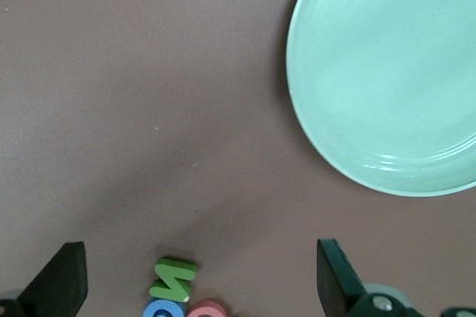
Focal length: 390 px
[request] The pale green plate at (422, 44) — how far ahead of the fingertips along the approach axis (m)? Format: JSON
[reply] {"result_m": 0.123}
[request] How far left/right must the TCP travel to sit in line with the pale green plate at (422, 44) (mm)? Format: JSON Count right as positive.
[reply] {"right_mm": 151}
